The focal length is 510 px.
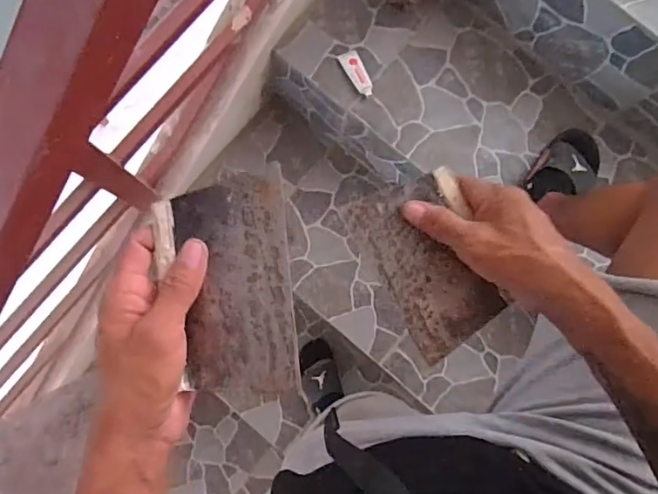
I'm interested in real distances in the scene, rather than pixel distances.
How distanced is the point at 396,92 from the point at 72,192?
0.584 meters

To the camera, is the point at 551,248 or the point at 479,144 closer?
the point at 551,248

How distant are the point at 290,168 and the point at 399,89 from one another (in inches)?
12.29

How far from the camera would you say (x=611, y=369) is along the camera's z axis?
0.343 m

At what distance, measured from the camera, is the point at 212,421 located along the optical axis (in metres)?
1.449

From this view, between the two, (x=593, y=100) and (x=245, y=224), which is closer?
(x=245, y=224)

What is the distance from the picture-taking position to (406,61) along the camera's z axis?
3.063 feet

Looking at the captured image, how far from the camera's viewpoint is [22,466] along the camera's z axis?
562mm

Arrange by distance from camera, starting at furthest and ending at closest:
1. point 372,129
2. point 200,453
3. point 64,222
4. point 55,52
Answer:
point 200,453, point 372,129, point 64,222, point 55,52

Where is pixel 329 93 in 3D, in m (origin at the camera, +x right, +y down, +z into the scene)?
(0.001, -0.296, 0.959)

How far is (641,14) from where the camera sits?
2.460 ft

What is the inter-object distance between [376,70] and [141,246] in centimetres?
71.8

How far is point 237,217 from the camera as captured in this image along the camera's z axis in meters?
0.320

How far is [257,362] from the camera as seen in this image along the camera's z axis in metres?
0.304

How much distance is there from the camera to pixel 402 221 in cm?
39.5

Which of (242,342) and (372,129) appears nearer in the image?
(242,342)

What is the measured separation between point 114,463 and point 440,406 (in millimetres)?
936

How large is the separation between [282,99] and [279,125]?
5.7 centimetres

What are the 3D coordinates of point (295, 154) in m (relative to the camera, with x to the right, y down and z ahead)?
(-0.077, -0.210, 1.121)

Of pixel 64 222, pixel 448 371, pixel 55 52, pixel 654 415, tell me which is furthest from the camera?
pixel 448 371

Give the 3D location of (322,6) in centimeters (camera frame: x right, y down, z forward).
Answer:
(-1.4, -45.4, 92.9)

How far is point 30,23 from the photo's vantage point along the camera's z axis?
0.936 feet

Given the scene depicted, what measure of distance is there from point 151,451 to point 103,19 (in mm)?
251
